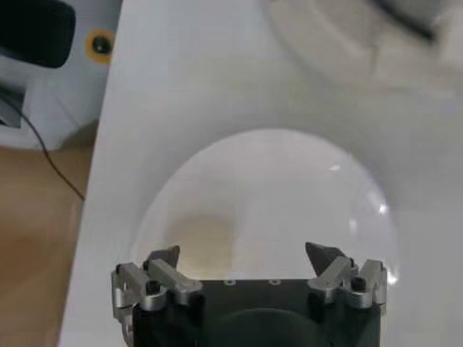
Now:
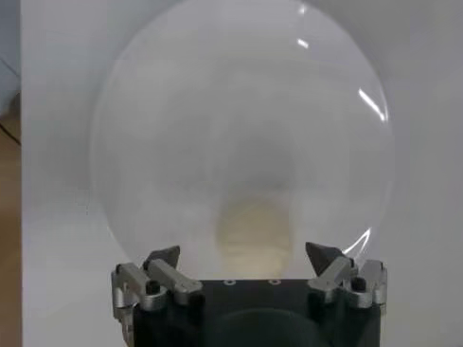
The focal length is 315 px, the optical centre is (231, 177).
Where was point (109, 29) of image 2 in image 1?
[163, 150]
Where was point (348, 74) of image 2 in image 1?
[362, 205]
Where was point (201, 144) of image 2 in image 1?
[223, 252]
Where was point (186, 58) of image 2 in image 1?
[222, 181]
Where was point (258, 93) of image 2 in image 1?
[280, 213]
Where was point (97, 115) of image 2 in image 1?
[142, 224]
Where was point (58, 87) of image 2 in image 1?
[115, 193]
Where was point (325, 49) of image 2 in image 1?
[343, 183]
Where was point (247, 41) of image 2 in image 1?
[276, 170]
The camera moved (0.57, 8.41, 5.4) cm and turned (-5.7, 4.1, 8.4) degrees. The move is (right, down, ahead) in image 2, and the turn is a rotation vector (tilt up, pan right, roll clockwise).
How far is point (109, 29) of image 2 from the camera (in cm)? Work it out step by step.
In image 1: (163, 150)
Lens distortion: small
Without the rotation = (163, 150) rotated by (5.7, -4.1, -8.4) degrees = (132, 130)
Disparity in y = 130 - 29 = 101 px
Pixels from centre = 130 - 177 = -47 px
Depth = (focal length * move down - pixels from centre * move ahead) / disparity = (315 * 8.41 - (-47) * 5.4) / 101 = (2649.15 - (-253.8)) / 101 = 2902.95 / 101 = 28.7 cm
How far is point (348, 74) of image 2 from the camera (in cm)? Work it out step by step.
In image 1: (362, 205)
Lens distortion: small
Without the rotation = (362, 205) rotated by (5.7, -4.1, -8.4) degrees = (337, 156)
Disparity in y = 156 - 74 = 82 px
Pixels from centre = 156 - 177 = -21 px
Depth = (focal length * move down - pixels from centre * move ahead) / disparity = (315 * 8.41 - (-21) * 5.4) / 82 = (2649.15 - (-113.4)) / 82 = 2762.55 / 82 = 33.7 cm
